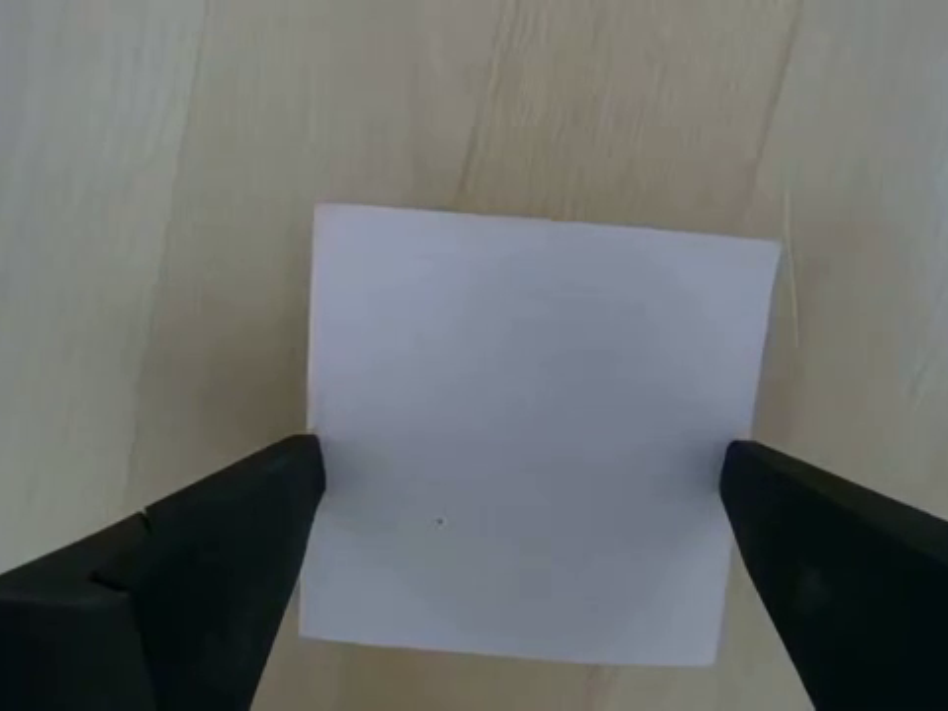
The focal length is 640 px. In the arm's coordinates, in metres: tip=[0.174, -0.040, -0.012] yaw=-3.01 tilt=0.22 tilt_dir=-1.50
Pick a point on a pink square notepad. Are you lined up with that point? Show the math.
Pink square notepad: at (538, 413)
Where the gripper would land: (521, 473)
Offset right in the picture ≈ 0.002 m
Offset up in the picture ≈ 0.011 m
Picture right, in the arm's axes = (cos(yaw), sin(yaw)) = (cos(-3.01), sin(-3.01)) = (-0.991, -0.131)
Picture up, in the arm's axes = (-sin(yaw), cos(yaw)) = (0.131, -0.991)
Move = offset right * picture right + offset up * picture up = 0.002 * (-0.991, -0.131) + 0.011 * (0.131, -0.991) = (-0.001, -0.011) m
New position = tip + move = (0.174, -0.040) + (-0.001, -0.011) = (0.173, -0.051) m
Length of the move = sqrt((-0.001)^2 + (-0.011)^2) = 0.011 m
Lined up (within 0.02 m)? 0.011 < 0.02, so yes
